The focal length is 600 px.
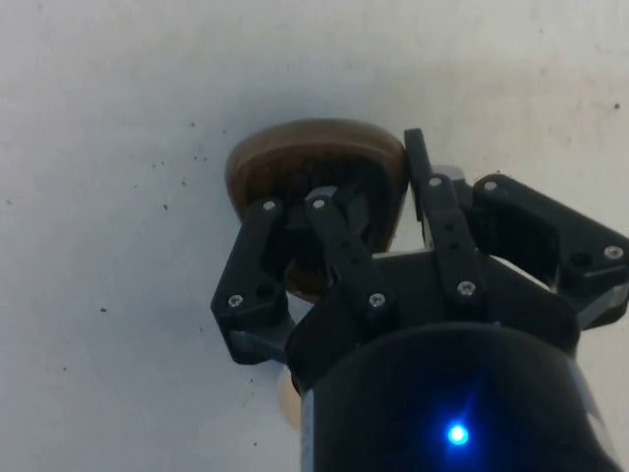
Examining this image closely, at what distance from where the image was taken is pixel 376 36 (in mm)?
299

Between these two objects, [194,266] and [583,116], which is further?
[194,266]

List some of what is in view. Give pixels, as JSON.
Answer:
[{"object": "cup", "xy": [296, 158]}]

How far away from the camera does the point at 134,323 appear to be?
421 millimetres

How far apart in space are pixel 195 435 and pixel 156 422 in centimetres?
3.3

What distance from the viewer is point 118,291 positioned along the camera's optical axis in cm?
40.4

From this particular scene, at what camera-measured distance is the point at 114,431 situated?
1.628ft

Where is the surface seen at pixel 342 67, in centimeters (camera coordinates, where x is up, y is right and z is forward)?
(9.2, 1.3, 30.8)

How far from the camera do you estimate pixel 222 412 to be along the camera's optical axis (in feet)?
1.57

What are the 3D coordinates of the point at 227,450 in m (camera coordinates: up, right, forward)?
(-0.173, -0.075, 0.510)

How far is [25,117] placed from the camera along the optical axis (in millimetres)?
329

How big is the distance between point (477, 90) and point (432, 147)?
0.04 metres

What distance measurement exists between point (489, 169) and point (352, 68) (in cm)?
10.0

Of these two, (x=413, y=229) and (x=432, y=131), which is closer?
(x=432, y=131)

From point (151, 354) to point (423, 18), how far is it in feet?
0.97

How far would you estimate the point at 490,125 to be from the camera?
326mm

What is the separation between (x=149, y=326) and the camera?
0.42 meters

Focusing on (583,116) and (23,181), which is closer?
(583,116)
